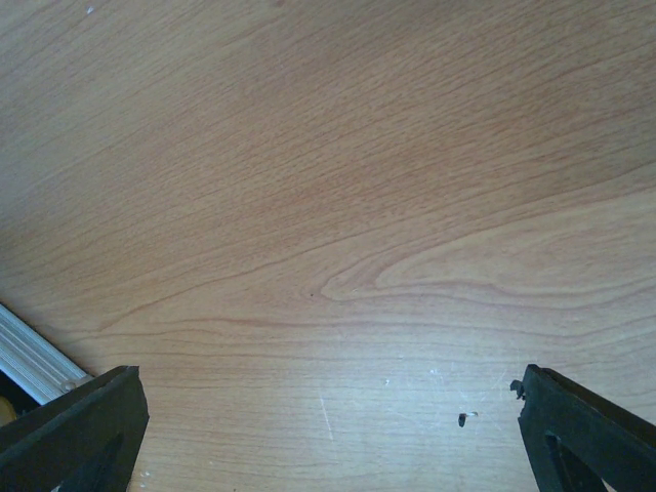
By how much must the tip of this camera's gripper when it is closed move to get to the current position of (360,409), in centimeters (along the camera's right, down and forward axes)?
(1.4, 4.4, 9.5)

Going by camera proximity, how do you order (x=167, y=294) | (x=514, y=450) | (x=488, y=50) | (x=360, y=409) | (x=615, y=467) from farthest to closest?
(x=167, y=294) > (x=360, y=409) > (x=514, y=450) > (x=488, y=50) > (x=615, y=467)

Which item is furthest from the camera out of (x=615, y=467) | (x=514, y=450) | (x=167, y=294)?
(x=167, y=294)

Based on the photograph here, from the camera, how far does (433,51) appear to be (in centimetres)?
13.8

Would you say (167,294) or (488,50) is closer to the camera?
(488,50)

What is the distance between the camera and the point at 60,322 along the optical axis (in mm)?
274

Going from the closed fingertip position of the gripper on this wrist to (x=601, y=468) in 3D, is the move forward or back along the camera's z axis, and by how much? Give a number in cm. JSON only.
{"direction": "back", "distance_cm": 2.9}

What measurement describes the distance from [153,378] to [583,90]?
262mm

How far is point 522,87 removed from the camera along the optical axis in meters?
0.13

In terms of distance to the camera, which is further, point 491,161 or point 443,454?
point 443,454

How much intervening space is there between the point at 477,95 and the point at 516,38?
0.02 metres

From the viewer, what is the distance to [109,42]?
0.19m

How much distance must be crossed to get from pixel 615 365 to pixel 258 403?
165mm

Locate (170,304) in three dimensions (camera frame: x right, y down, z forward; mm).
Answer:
(-89, 33, 225)

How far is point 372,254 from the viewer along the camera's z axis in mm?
167

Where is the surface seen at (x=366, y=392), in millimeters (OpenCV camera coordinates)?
(18, 68, 186)

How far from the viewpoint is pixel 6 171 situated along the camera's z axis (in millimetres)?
255

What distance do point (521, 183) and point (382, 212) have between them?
0.167 feet

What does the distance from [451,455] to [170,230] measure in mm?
174

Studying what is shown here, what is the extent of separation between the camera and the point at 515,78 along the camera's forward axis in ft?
0.43

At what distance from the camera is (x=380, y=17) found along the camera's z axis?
142 millimetres

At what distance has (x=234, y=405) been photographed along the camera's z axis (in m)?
0.23

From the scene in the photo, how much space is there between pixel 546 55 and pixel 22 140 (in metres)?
0.28

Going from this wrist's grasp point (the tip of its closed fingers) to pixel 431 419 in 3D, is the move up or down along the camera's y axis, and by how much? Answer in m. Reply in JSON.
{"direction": "down", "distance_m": 0.043}

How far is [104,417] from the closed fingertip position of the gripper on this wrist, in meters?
0.05

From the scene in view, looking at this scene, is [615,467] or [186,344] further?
[186,344]

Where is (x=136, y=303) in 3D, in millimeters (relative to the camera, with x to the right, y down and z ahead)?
(-113, 35, 236)
